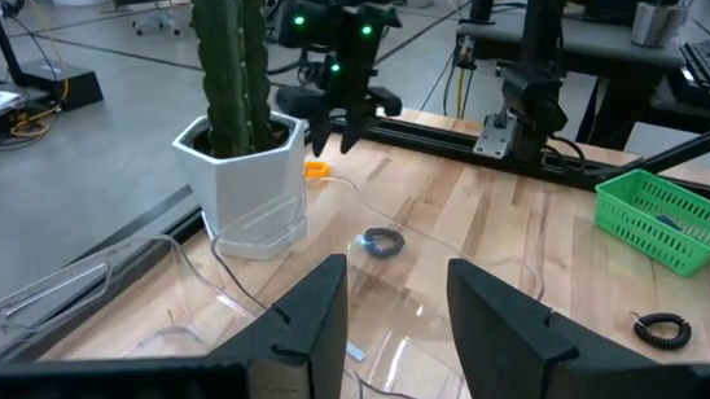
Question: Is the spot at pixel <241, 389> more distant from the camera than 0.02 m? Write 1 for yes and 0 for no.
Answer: 1

